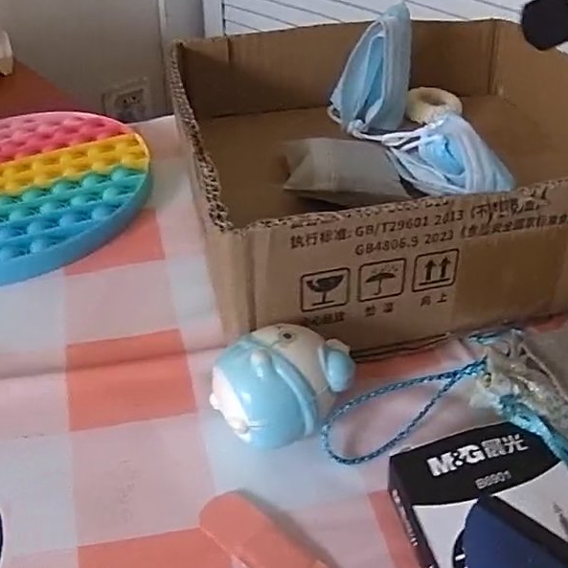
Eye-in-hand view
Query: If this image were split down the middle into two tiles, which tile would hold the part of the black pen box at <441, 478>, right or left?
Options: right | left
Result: right
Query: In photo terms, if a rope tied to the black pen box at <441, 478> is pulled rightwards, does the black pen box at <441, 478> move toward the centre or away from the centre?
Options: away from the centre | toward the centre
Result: away from the centre
